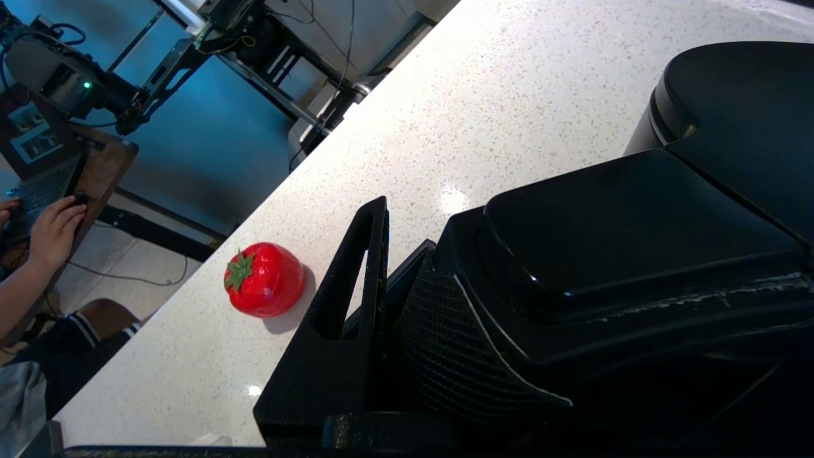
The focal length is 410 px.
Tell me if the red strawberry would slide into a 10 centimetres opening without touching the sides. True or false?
True
